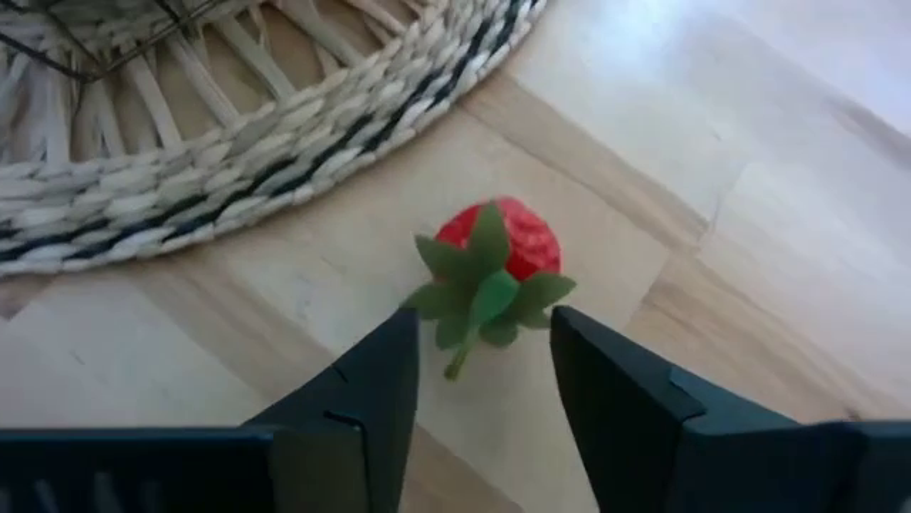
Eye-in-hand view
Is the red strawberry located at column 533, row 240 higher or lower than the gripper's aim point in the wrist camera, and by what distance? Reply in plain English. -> In the gripper frame, the vertical correction needed to align with the red strawberry located at column 533, row 240 is 2.3 cm up.
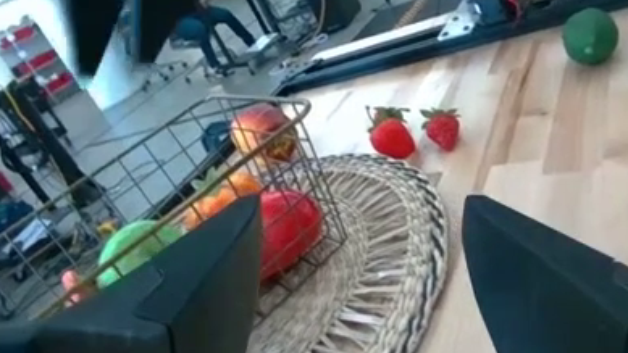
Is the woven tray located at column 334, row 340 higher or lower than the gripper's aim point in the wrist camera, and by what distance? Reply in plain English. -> In the gripper frame, the vertical correction needed to align with the woven tray is 19.2 cm down.
